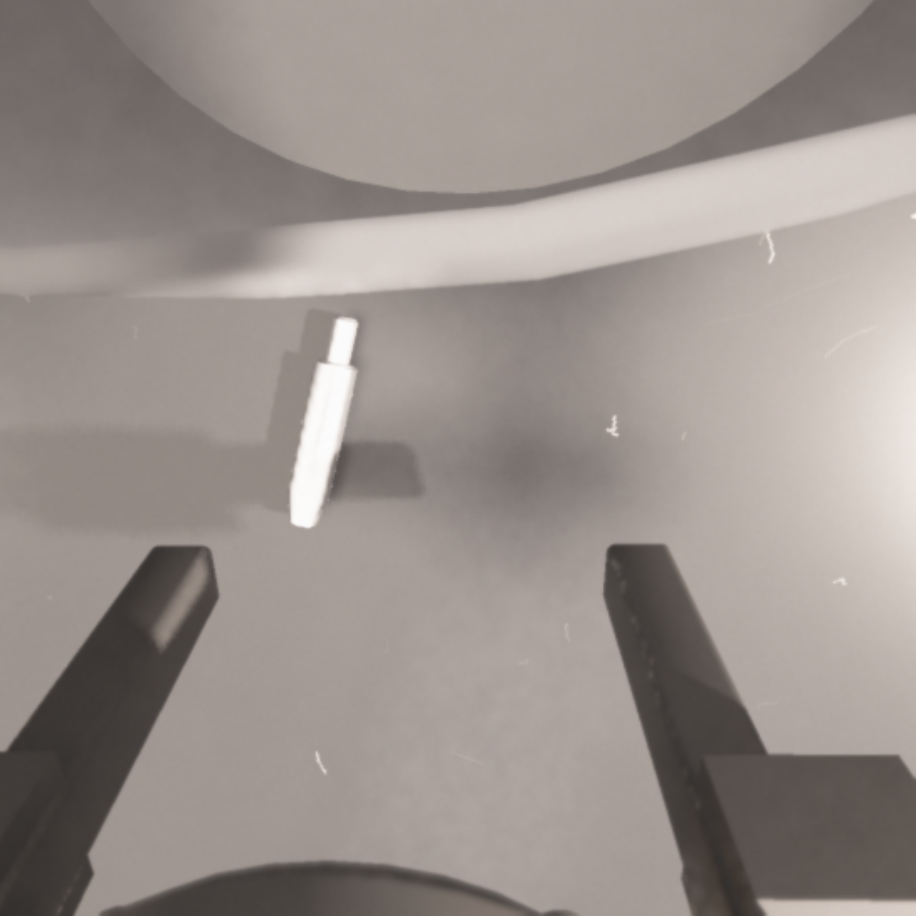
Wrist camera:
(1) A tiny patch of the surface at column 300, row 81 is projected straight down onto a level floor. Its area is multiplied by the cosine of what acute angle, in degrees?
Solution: 0 degrees
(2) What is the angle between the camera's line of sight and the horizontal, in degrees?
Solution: 76 degrees
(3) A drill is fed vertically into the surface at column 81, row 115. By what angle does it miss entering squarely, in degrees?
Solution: 74 degrees
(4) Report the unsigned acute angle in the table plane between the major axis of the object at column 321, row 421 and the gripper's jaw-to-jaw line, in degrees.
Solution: 75 degrees
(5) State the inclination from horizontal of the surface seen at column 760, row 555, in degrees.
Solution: 0 degrees
